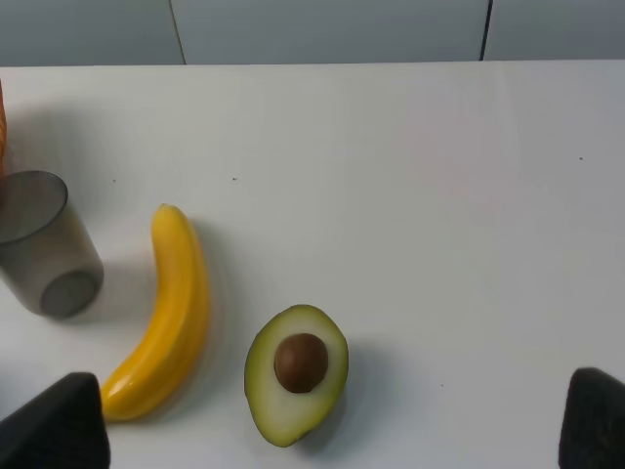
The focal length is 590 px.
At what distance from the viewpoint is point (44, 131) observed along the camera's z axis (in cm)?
60.2

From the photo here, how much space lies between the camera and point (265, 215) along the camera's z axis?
51.1cm

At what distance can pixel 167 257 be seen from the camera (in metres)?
0.440

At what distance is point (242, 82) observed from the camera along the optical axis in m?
0.645

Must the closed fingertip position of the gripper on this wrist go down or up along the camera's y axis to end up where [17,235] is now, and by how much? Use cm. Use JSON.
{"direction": "up", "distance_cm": 3.3}

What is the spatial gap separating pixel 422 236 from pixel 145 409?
0.250m

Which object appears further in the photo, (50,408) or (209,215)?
(209,215)

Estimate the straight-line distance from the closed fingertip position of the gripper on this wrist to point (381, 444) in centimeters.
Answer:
27.6

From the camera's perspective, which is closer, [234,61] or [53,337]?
[53,337]

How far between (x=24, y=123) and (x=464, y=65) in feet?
1.536

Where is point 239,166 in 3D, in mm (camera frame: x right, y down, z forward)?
(-66, -68, 555)

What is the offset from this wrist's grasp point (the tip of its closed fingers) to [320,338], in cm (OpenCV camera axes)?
(0.3, 3.5, 26.6)

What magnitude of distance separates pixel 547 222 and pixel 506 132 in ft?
0.390

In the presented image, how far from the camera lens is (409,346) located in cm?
42.0

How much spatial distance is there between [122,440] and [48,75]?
18.08 inches

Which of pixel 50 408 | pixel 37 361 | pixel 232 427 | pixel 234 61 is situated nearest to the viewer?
pixel 50 408

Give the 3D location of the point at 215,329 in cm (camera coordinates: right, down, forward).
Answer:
(-7.0, 6.7, 43.6)

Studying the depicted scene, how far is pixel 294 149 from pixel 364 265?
15.7 cm

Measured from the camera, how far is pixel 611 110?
58.3 cm

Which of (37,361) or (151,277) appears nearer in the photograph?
(37,361)

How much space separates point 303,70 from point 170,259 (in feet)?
1.018

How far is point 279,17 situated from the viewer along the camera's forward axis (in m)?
0.735

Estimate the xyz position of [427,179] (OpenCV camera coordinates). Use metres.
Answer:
(0.106, -0.054, 0.531)

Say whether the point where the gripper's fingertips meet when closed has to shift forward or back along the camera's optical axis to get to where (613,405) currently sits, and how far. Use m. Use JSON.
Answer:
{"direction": "back", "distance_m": 0.022}

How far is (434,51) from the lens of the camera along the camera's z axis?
29.54 inches

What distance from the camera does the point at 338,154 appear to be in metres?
0.559

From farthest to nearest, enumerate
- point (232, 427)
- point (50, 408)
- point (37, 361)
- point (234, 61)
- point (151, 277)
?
point (234, 61), point (151, 277), point (37, 361), point (232, 427), point (50, 408)
